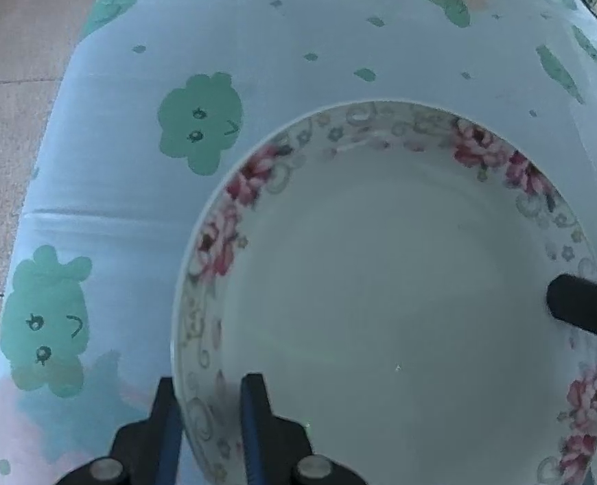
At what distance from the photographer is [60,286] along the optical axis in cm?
15.9

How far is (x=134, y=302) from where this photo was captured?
0.16 meters

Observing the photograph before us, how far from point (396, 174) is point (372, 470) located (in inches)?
4.41

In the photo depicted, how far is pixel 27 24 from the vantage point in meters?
1.26

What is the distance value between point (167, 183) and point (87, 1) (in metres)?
1.70

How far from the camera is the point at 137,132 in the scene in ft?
0.64

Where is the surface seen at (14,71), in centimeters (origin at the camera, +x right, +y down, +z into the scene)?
(-97.0, -65.3, 116.0)

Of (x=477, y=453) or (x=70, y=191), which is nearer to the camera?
(x=477, y=453)

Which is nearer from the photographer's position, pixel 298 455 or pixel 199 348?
pixel 298 455

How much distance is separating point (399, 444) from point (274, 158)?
0.361ft

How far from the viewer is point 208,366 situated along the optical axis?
0.12 meters

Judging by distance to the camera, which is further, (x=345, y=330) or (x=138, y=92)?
(x=138, y=92)

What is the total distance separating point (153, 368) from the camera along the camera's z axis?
0.15m

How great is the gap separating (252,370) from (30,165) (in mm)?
1212

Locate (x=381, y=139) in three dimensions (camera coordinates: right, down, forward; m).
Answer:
(0.033, -0.040, 0.159)

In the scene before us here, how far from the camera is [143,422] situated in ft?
0.29

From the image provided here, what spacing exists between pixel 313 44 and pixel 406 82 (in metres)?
0.06

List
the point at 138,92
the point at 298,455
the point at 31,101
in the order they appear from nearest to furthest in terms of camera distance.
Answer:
the point at 298,455 < the point at 138,92 < the point at 31,101

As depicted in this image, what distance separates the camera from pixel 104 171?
0.18 m

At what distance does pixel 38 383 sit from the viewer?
0.14m

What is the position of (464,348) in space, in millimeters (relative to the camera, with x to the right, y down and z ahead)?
(67, 40, 155)

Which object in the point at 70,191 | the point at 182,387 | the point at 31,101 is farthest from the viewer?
the point at 31,101

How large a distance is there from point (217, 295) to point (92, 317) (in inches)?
2.66
